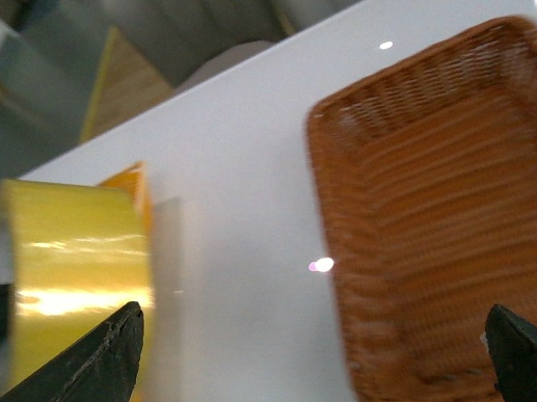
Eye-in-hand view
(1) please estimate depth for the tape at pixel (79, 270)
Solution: approx. 6.9 in
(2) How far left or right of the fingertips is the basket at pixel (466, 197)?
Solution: right 6.8 in
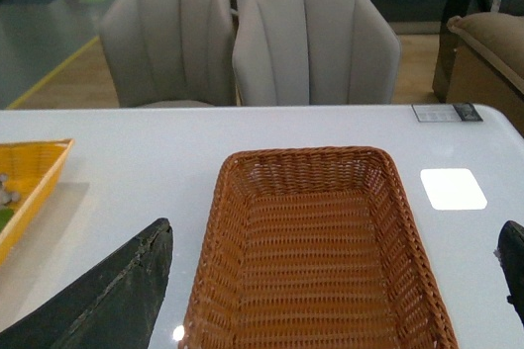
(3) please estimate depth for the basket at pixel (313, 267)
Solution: approx. 19.1 in
